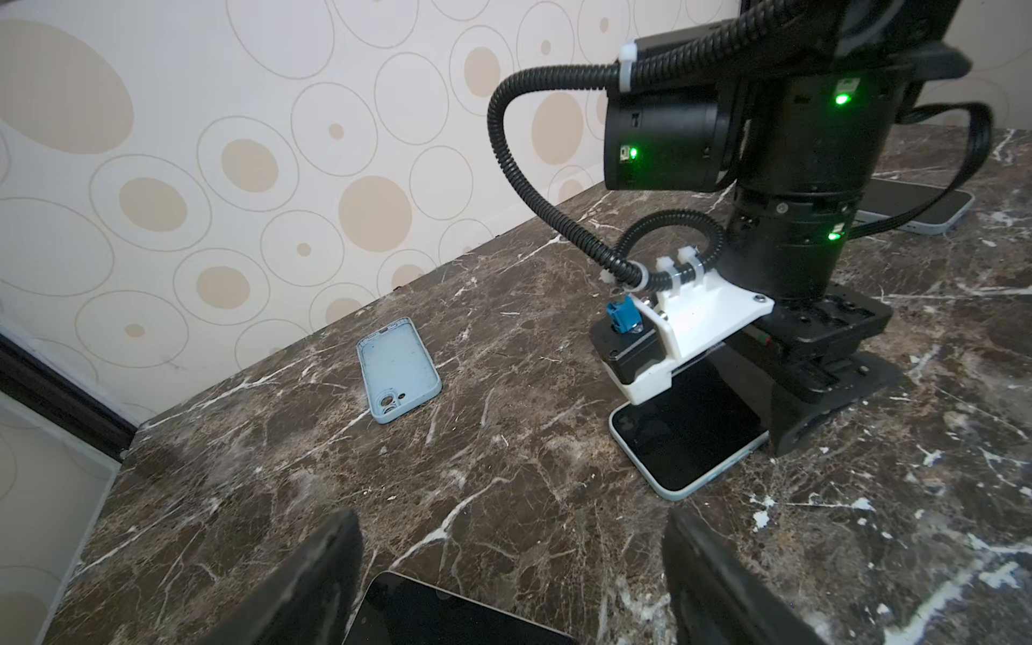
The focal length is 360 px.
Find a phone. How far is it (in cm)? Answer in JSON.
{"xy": [890, 198], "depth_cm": 39.5}
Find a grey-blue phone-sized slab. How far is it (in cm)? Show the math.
Location: (399, 372)
Endpoints: (365, 385), (428, 352)
Span in pixels = √((428 − 365)² + (385 − 352)²) = 71 px
True span ≈ 7.7 cm
Distance = focal length × true span / span in pixels = 360 × 7.7 / 71 = 39.0 cm
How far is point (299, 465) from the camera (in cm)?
35.4
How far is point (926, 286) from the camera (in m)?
0.314
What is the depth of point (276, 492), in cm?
33.8
